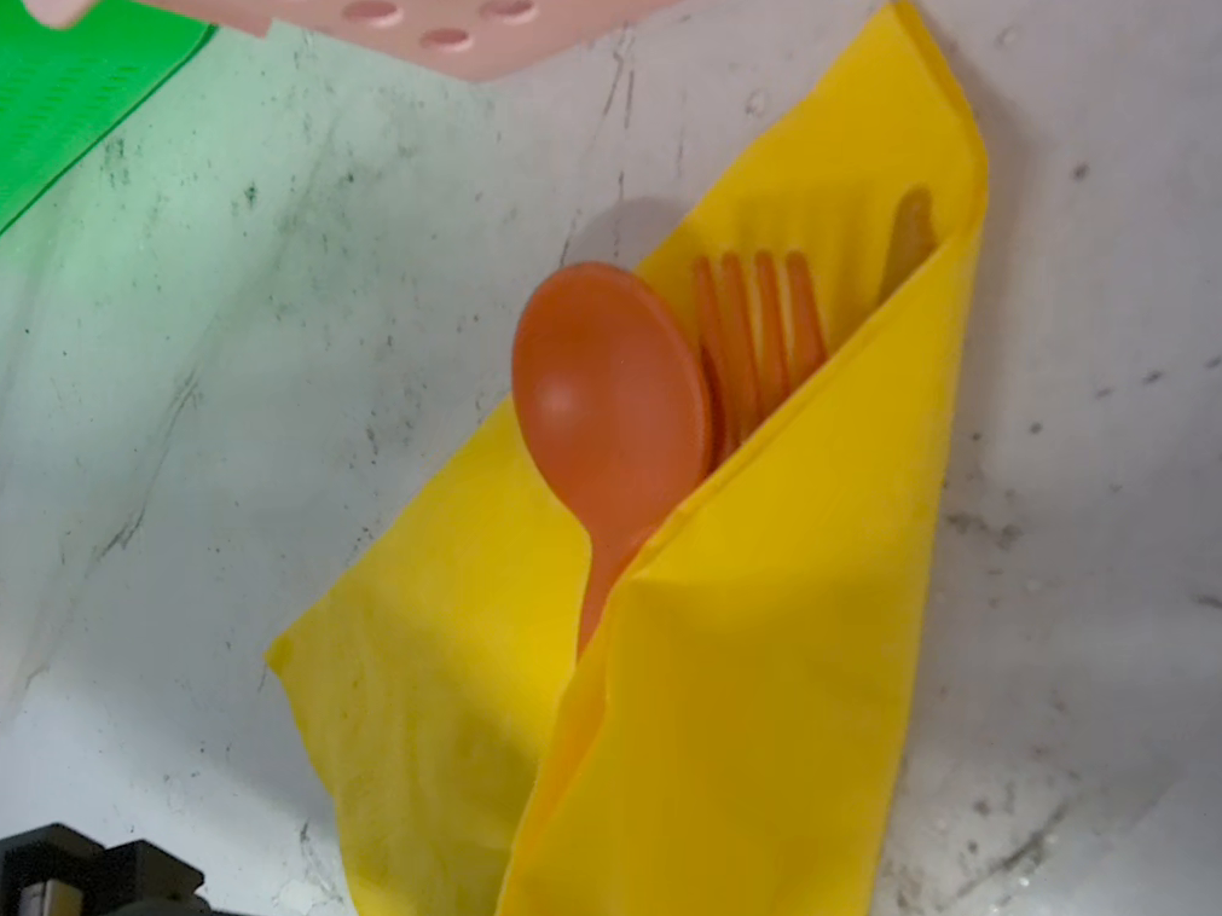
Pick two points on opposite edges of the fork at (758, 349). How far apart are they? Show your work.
True span ≈ 1.7 cm
Endpoints: (705, 359), (823, 338)
Span in pixels = √((823 − 705)² + (359 − 338)²) = 120 px
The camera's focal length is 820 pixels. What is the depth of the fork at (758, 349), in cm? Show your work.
Depth = focal length × true span / span in pixels = 820 × 1.7 / 120 = 11.6 cm
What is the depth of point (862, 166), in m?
0.111
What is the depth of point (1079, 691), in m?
0.105
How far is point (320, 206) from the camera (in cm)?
20.7
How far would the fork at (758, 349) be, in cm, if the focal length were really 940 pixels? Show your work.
Depth = focal length × true span / span in pixels = 940 × 1.7 / 120 = 13.3 cm
